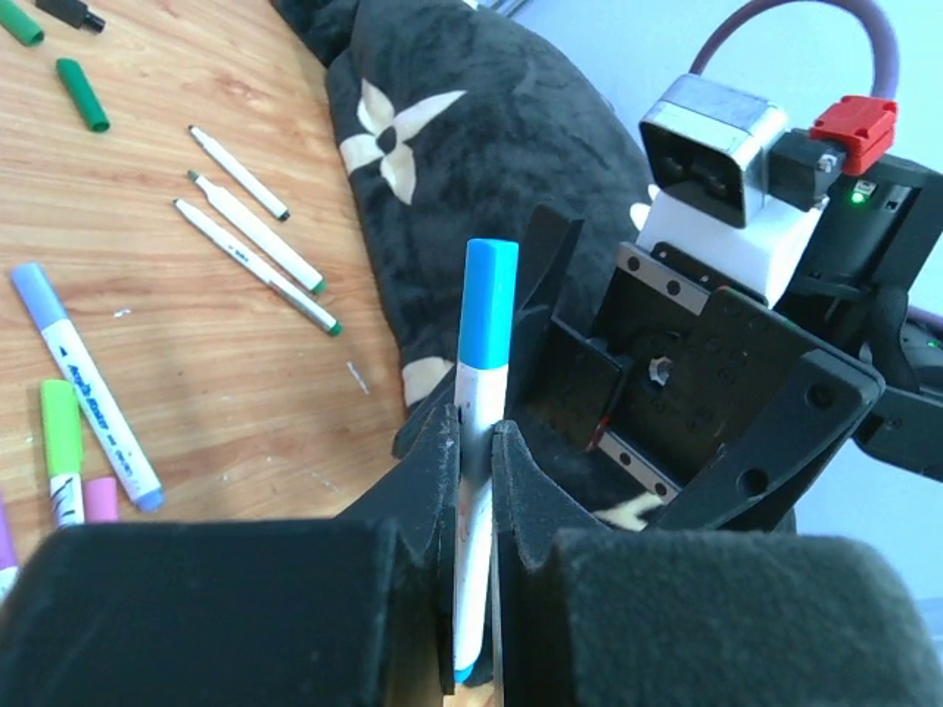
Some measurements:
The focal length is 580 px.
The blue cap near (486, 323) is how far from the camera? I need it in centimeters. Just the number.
13.6

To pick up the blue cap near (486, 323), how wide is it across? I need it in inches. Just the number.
0.5

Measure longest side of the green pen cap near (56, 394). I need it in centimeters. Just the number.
4.0

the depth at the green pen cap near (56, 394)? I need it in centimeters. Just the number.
23.7

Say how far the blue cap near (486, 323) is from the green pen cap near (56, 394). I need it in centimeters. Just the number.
20.6

